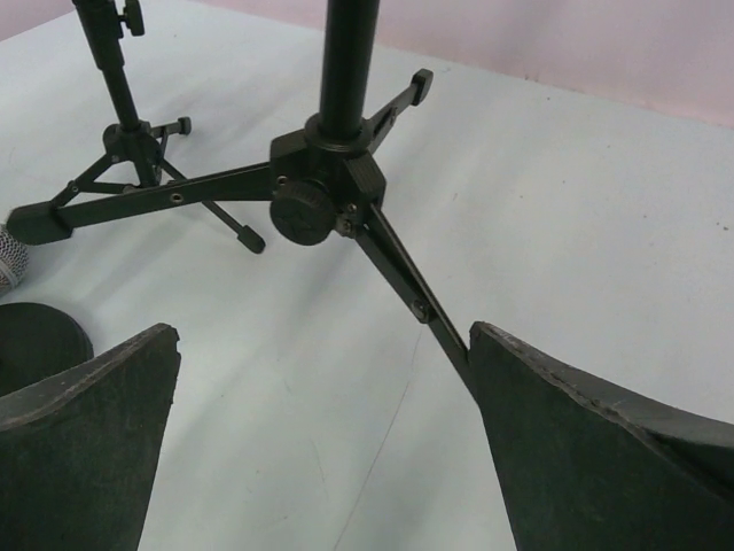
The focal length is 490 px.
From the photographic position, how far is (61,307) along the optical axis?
326 millimetres

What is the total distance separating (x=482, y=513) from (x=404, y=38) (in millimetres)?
560

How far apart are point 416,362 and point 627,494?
9.46 inches

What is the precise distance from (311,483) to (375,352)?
0.091 meters

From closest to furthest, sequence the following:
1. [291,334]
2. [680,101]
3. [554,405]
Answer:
[554,405]
[291,334]
[680,101]

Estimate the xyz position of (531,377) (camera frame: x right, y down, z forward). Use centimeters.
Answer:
(3.5, 2.2, 10.8)

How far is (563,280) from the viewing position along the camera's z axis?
36.8cm

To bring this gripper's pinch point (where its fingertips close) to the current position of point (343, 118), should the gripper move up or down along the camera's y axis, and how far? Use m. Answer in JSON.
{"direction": "up", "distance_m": 0.068}

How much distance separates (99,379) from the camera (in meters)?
0.094

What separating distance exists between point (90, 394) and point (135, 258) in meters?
0.299

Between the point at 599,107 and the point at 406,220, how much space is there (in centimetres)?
28.3

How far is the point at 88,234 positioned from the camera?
374 millimetres

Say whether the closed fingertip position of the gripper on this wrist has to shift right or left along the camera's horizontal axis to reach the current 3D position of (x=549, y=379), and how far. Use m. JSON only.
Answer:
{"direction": "right", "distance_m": 0.050}

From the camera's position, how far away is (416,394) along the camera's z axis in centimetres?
29.9

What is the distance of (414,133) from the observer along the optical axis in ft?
1.603

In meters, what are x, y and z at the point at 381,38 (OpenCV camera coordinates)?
(0.017, -0.306, 0.639)

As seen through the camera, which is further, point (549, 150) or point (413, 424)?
point (549, 150)

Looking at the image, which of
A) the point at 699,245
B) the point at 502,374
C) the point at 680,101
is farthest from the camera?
the point at 680,101

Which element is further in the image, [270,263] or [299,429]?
[270,263]

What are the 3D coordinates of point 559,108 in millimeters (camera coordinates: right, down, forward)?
(199, -174, 532)

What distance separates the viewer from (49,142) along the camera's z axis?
455mm

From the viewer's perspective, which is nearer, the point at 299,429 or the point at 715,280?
the point at 299,429

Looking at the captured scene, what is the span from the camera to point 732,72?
51.4 centimetres

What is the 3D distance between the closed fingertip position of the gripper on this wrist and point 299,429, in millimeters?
150

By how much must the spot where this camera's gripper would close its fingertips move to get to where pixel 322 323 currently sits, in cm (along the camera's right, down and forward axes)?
(-1.7, 1.4, 18.2)

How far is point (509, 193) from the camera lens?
0.432 metres

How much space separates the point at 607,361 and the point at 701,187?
0.745 ft
